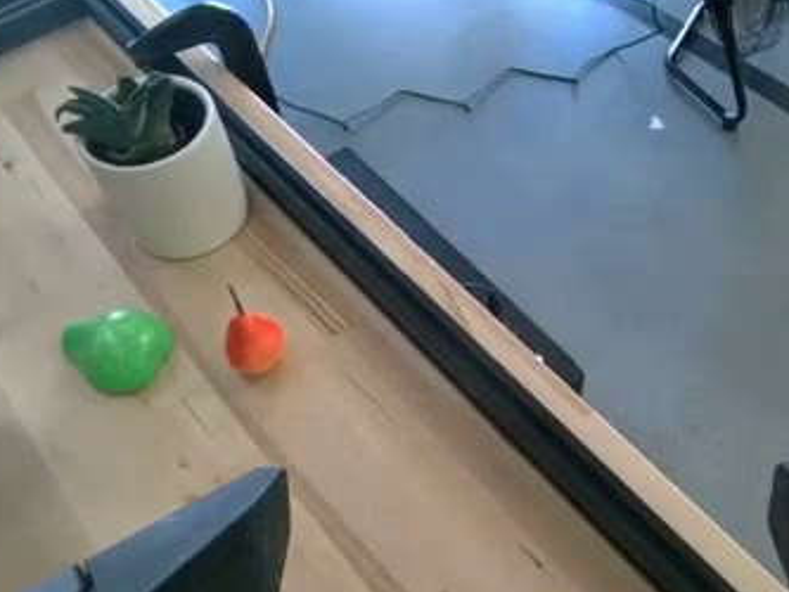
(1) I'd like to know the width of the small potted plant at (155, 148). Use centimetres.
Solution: 7.1
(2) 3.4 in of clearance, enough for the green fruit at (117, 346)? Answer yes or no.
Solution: yes
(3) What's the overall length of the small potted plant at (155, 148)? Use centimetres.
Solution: 10.1
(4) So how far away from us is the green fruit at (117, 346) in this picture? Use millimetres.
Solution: 399
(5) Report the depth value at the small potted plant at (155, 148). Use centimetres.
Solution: 41.1
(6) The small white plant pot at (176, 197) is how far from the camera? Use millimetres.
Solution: 415
